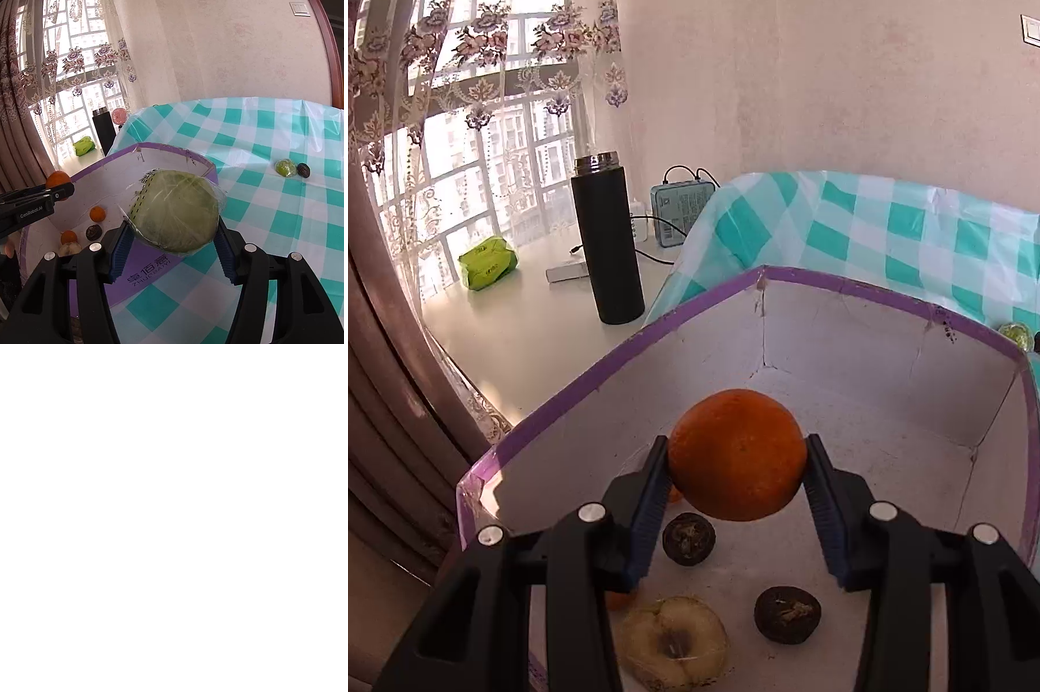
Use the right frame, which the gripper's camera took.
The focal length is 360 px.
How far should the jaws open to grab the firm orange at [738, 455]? ~4.2 centimeters
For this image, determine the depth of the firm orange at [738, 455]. ~9.8 centimeters
